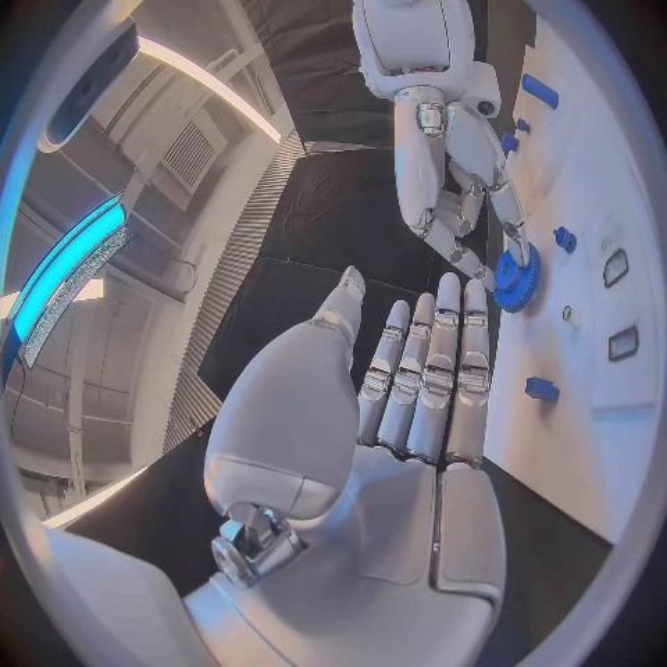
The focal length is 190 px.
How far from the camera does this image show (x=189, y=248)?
5.300ft

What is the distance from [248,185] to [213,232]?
1.636 feet

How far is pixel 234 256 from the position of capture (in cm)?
128.0

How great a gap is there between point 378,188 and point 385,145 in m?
0.301

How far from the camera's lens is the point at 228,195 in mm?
1579

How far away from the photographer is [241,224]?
1.345m

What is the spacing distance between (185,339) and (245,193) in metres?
1.193

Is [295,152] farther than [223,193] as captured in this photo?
No

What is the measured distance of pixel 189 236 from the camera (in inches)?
65.69

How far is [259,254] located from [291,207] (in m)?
0.324

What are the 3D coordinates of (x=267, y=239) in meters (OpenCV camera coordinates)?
(-0.455, -0.495, 1.137)

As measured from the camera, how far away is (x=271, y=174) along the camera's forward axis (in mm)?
1342

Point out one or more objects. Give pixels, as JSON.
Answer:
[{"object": "cyan light bar", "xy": [61, 271]}, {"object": "white ceiling strip", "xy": [223, 91]}]

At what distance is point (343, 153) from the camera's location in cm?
102.9

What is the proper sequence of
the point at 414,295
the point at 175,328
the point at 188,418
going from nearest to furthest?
1. the point at 414,295
2. the point at 188,418
3. the point at 175,328

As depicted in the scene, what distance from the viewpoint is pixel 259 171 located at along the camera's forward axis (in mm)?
1468

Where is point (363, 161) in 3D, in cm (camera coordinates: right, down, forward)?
(15.9, -82.2, 94.7)

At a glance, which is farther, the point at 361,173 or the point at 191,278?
the point at 191,278
